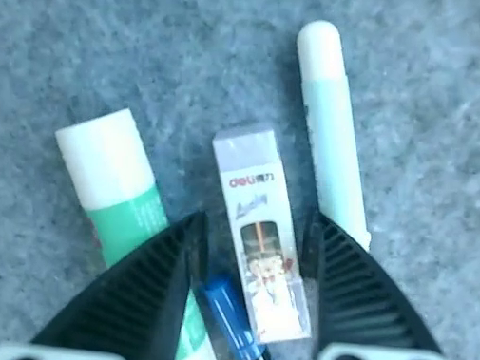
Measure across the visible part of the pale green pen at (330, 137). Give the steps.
Actual span ≈ 1.2 cm
Opposite edges: (309, 141), (355, 134)
Apparent span = sqrt((355 - 309)^2 + (141 - 134)^2) = 47 px
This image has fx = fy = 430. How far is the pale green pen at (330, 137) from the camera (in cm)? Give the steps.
Depth = focal length * actual span / apparent span = 430 * 1.2 / 47 = 11.0 cm
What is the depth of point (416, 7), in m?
0.113
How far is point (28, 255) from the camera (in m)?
0.126
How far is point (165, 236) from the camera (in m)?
0.107
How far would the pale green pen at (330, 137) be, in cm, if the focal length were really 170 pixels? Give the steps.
Depth = focal length * actual span / apparent span = 170 * 1.2 / 47 = 4.3 cm
